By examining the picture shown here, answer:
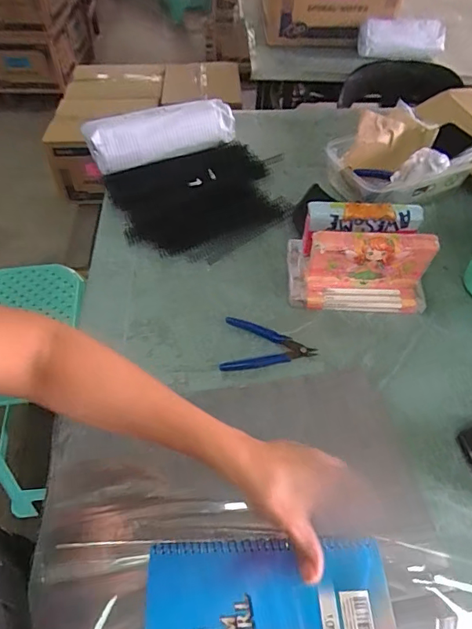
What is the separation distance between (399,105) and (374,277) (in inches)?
17.07

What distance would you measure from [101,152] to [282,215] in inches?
13.88

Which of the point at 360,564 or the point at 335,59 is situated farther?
the point at 335,59

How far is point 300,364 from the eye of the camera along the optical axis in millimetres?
584

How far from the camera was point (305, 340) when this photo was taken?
0.61 meters

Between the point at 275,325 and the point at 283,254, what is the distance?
0.490ft

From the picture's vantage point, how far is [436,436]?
52.2 cm

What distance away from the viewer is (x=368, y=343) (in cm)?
59.9

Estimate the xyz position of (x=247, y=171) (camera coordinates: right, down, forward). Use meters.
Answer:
(0.023, -0.288, 0.898)

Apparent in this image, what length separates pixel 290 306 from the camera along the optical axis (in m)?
0.65

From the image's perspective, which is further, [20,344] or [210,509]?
[210,509]

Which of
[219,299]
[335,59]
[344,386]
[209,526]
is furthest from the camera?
[335,59]

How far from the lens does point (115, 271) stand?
693 mm

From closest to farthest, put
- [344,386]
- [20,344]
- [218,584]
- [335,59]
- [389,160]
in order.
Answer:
[20,344]
[218,584]
[344,386]
[389,160]
[335,59]

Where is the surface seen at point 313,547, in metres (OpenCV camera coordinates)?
(0.065, 0.194, 0.371)

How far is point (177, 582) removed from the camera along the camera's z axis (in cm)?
37.1

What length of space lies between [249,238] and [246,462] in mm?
463

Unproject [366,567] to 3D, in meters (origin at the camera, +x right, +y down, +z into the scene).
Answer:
(0.111, 0.215, 0.379)

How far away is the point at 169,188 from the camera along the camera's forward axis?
892mm

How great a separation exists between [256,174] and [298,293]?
366mm

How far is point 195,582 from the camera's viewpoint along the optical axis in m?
0.37

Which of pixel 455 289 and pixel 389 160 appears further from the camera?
pixel 389 160

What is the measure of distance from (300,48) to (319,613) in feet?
6.48
